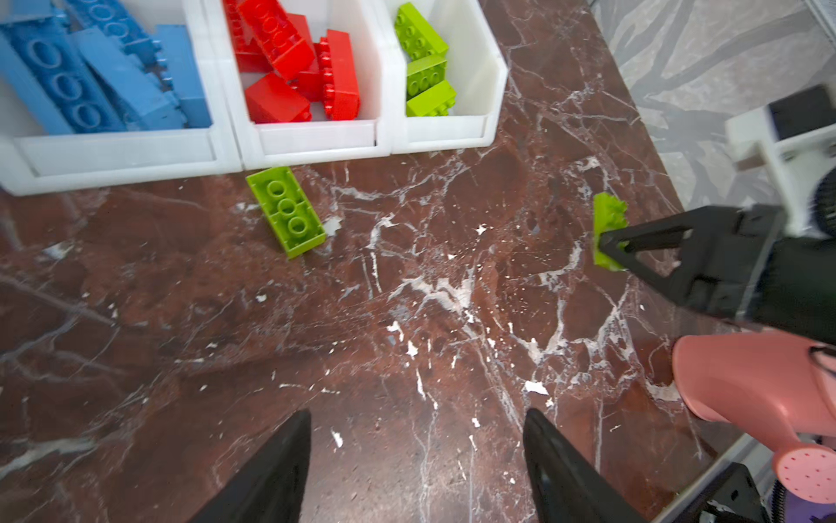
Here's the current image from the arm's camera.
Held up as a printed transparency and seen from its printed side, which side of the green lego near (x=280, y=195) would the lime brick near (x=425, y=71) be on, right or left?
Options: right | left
right
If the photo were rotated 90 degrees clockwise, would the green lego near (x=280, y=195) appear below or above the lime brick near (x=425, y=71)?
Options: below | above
above
